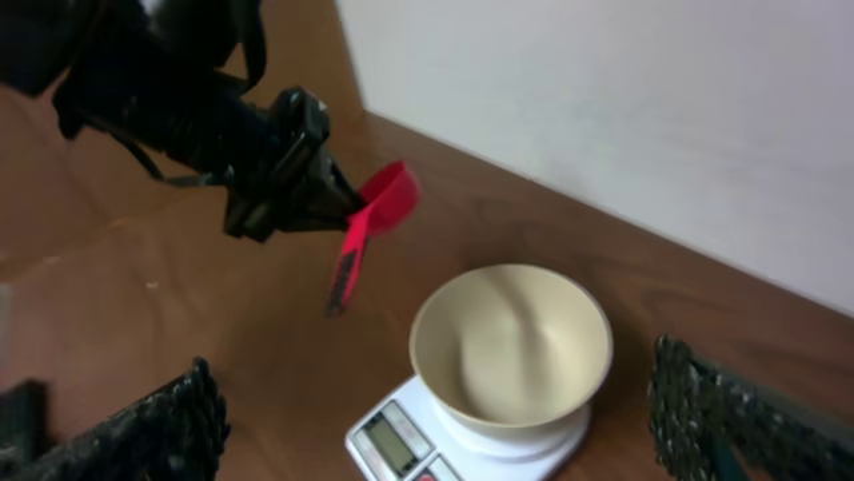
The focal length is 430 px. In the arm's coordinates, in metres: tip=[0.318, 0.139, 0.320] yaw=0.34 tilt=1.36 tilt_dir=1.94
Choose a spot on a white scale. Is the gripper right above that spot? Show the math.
White scale: at (410, 445)
Going straight down, the gripper lands: below the image
Error right in the image ≈ -0.060 m
Error up in the image ≈ 0.149 m
Image right, in the arm's axes = (cos(yaw), sin(yaw)) = (cos(0.34), sin(0.34)) = (0.943, 0.333)
Image up, in the arm's axes = (-sin(yaw), cos(yaw)) = (-0.333, 0.943)
Move = error right * image right + error up * image up = -0.060 * (0.943, 0.333) + 0.149 * (-0.333, 0.943) = (-0.106, 0.121) m
Target = tip + move = (0.318, 0.139) + (-0.106, 0.121) = (0.212, 0.260) m
Distance to move = sqrt((-0.106)^2 + 0.121^2) = 0.161 m
Lined up (within 0.02 m)? 0.161 >= 0.02, so no
